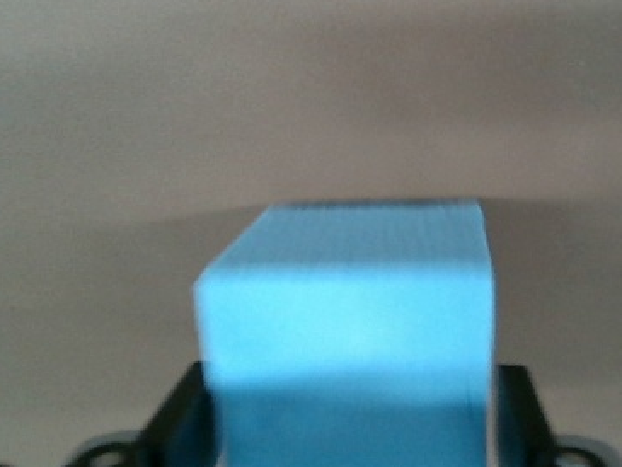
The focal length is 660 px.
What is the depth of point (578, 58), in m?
0.18
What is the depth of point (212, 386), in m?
0.14
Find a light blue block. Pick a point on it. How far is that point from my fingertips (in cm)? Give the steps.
Where the fingertips would meet: at (364, 394), depth: about 16.4 cm
Light blue block: at (348, 312), depth: about 13.6 cm
Ahead = object depth - fingertip depth = 13.6 - 16.4 = -2.8 cm
Right of the fingertips: about -0.1 cm
Down from the fingertips: about -2.7 cm
Distance = sqrt(ahead^2 + right^2 + down^2) = sqrt((-2.8)^2 + (-0.1)^2 + (-2.7)^2) = 3.9 cm
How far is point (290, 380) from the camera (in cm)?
13.7
